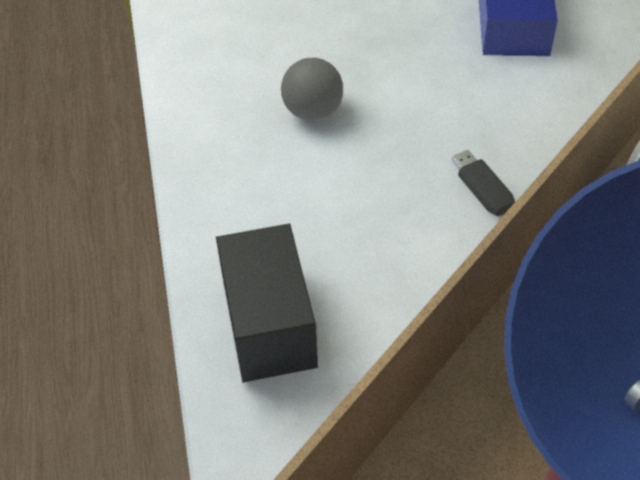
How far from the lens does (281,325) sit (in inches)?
19.54

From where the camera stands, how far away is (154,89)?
0.666 meters

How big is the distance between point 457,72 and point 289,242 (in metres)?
0.210

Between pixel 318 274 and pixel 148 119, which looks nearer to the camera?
pixel 318 274

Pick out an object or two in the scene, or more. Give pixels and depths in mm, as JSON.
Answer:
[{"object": "plug", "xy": [483, 183], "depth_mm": 595}]

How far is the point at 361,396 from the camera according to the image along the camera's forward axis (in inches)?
17.22

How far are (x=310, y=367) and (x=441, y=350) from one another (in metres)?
0.070

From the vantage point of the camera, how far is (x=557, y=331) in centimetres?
46.7

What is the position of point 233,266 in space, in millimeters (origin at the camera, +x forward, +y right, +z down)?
(520, -45, 14)

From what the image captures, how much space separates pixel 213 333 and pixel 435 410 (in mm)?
127

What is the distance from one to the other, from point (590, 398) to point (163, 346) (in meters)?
1.098

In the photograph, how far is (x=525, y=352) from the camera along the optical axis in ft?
1.487

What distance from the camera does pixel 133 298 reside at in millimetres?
1556

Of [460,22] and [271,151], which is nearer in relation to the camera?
[271,151]

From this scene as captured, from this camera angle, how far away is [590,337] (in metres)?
0.474

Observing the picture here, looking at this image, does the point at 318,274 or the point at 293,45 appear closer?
the point at 318,274

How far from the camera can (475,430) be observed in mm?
502

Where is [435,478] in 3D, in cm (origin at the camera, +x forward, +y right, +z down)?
(48.7, 5.6, 11.5)
